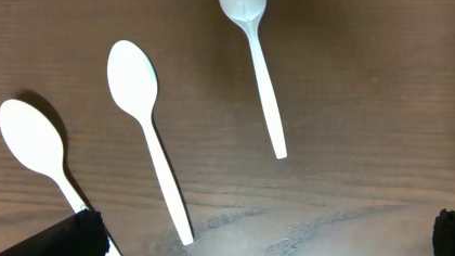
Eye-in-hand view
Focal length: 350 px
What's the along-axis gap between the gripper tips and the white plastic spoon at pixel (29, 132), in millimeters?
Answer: 162 mm.
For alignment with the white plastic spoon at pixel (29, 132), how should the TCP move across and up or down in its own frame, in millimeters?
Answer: 182 mm to the left / 65 mm down.
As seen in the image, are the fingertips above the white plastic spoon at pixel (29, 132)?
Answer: No.
